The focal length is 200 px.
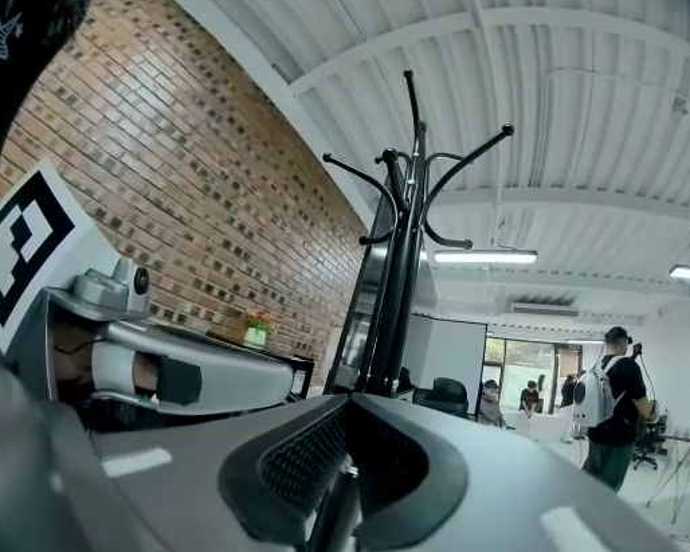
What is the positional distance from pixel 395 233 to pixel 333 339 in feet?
3.792

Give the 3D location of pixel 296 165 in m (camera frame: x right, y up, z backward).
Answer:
(-0.328, 0.739, -1.273)

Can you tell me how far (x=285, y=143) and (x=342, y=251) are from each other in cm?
92.8

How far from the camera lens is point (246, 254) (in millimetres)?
1009

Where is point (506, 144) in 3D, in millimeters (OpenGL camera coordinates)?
(1242, 1068, -1193)

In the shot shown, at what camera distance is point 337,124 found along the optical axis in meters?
1.544

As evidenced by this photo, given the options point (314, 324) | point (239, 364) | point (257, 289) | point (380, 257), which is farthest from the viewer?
point (314, 324)

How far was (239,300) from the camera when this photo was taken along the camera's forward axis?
0.973 metres

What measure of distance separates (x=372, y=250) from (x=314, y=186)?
1196 millimetres

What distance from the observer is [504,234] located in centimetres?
201.4

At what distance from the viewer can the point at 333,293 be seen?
1.622m

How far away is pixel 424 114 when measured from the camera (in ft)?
4.153

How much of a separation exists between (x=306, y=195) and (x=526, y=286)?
3266 mm

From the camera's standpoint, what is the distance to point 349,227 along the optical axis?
5.938ft

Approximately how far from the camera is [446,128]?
129.9cm

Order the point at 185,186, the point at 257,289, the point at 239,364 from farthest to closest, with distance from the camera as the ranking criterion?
1. the point at 257,289
2. the point at 185,186
3. the point at 239,364

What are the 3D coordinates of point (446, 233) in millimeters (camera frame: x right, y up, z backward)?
(1260, 557, -2362)

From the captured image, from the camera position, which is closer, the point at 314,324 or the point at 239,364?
the point at 239,364

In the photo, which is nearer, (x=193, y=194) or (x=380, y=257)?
(x=380, y=257)

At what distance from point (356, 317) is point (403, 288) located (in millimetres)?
155

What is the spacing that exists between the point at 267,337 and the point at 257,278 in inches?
13.62

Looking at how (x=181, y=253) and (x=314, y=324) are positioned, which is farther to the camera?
(x=314, y=324)

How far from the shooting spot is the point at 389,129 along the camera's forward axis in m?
1.469
